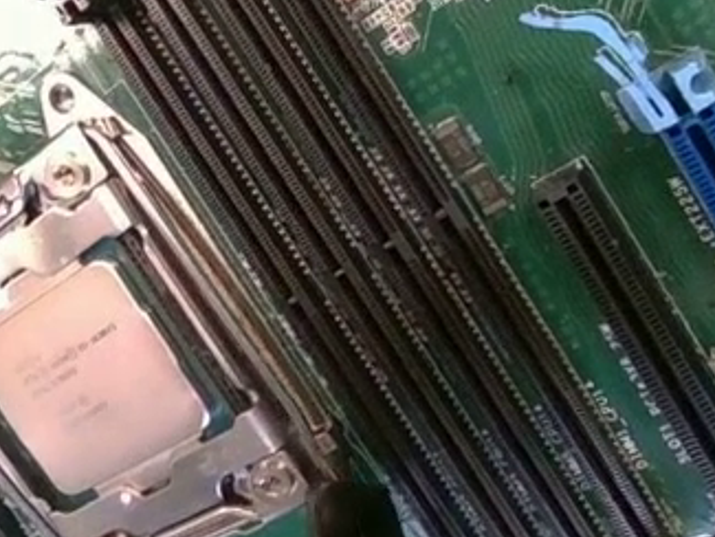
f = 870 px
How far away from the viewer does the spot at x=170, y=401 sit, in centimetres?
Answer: about 16.1 centimetres
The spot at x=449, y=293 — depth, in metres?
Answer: about 0.147 metres
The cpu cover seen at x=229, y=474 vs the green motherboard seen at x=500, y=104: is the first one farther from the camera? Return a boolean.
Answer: true
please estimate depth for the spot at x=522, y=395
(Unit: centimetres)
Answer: about 15.0 centimetres
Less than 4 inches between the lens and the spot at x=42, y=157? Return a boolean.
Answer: false
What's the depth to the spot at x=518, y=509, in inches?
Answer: about 6.1 inches
